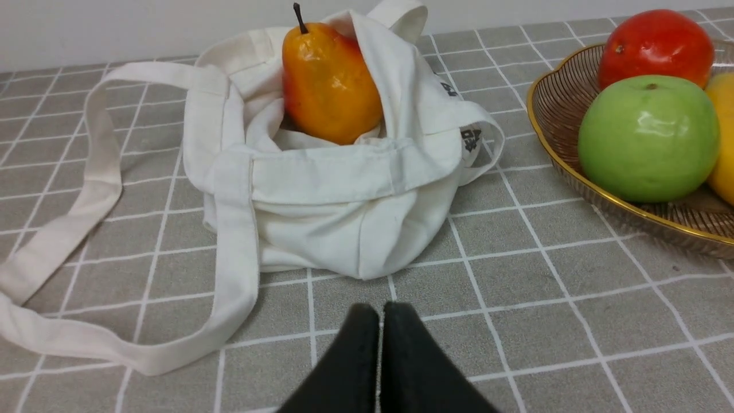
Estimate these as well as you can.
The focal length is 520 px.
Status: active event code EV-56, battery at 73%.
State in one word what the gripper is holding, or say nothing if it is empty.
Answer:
Nothing
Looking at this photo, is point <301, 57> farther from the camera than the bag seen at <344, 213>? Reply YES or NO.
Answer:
YES
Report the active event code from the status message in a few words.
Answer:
EV-56
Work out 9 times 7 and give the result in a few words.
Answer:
It is 63
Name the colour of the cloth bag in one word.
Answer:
White
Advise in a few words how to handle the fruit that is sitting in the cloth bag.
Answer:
Grip gently to avoid bruising
